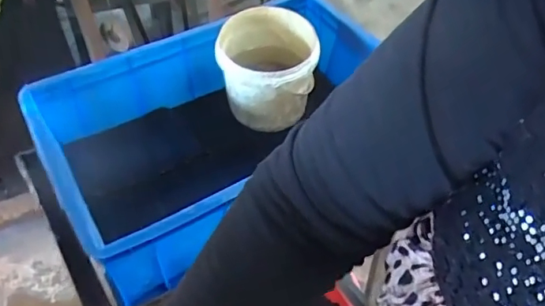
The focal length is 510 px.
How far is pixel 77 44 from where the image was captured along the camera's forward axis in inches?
73.98

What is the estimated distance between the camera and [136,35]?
1920mm

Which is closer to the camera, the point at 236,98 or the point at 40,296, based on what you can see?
the point at 236,98

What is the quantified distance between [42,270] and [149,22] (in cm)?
119.8

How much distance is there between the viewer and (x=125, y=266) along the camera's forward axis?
594mm

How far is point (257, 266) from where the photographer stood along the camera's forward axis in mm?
296

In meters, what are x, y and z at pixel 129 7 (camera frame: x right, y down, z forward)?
(-0.497, -0.508, 1.757)

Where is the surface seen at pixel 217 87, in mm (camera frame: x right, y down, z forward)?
(-101, -122, 932)

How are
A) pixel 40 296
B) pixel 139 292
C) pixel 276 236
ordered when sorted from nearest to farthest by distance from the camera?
pixel 276 236
pixel 139 292
pixel 40 296

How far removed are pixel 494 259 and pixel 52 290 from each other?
54.55 inches

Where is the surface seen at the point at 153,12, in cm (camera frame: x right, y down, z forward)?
(-49.6, -58.9, 210.4)

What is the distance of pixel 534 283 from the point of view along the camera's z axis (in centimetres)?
19.1

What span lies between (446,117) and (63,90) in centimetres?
67.1

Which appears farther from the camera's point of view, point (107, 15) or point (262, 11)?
point (107, 15)

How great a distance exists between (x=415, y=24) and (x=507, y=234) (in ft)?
0.346

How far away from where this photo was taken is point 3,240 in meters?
1.439

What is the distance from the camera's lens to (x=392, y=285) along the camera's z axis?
260mm

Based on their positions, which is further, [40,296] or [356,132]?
[40,296]

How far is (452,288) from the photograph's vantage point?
0.225m

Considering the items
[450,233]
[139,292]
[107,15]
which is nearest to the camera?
[450,233]

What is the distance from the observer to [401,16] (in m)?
2.680

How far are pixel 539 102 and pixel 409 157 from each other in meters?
0.070

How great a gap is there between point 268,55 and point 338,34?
5.13 inches
